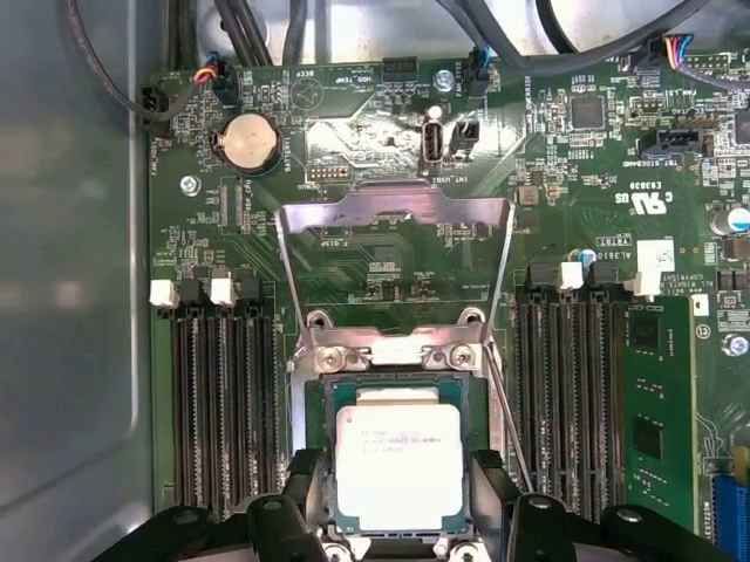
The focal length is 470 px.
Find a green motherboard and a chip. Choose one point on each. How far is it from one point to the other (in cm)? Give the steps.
Green motherboard: at (621, 163), depth ≈ 16.7 cm
Chip: at (587, 110), depth ≈ 16.8 cm
Gap across the image ≈ 2.3 cm
Depth gap = 16.8 - 16.7 = 0.1 cm
Total distance = sqrt(gap across the image^2 + depth gap^2) = sqrt(2.3^2 + 0.1^2) = 2.3 cm
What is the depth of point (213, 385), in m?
0.168
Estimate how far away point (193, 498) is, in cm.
16.8
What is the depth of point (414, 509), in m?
0.159
